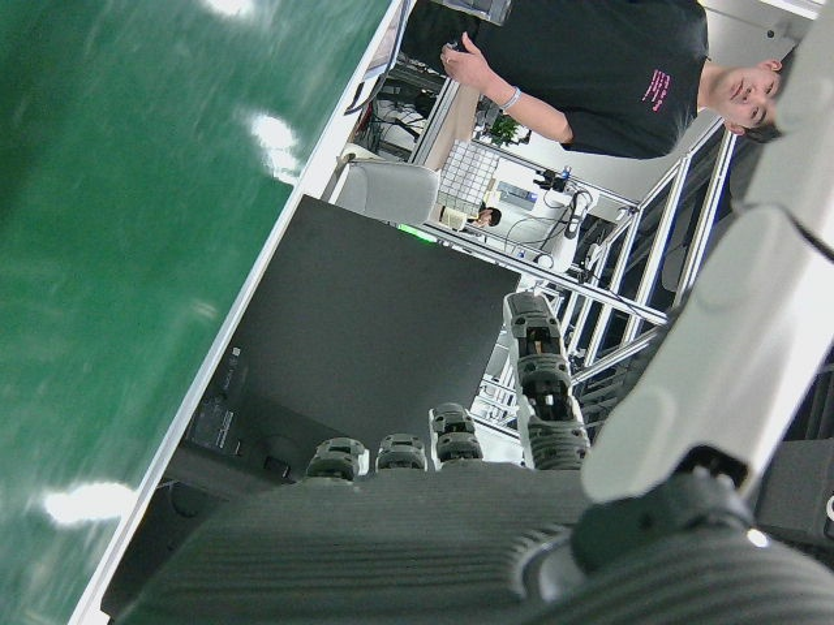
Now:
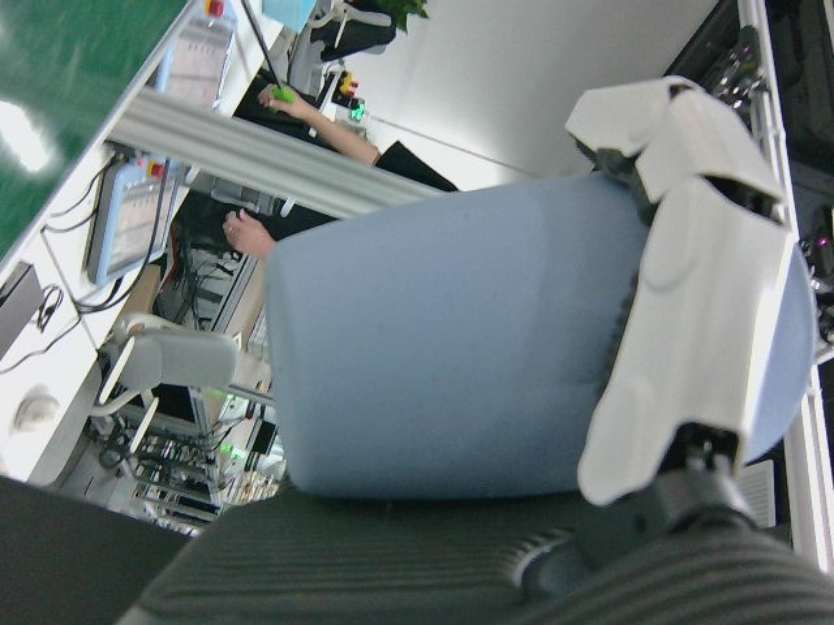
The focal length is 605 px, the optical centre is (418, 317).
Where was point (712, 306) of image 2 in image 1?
moved
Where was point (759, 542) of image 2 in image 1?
on the gripper
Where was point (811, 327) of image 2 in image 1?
out of view
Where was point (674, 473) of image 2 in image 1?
on the gripper
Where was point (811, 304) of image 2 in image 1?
out of view
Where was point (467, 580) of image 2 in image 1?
on the gripper
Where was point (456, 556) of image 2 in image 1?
on the gripper
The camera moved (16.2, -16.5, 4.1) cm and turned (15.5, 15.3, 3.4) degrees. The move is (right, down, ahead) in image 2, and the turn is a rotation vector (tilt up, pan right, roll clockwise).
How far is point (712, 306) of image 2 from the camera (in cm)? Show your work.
Same point in image 1: it moved, so can't triangulate
Depth by eye ≈ 9.2 cm
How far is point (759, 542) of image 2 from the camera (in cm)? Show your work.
Same point in image 1: it moves with the camera, so can't triangulate
Depth by eye ≈ 8.8 cm
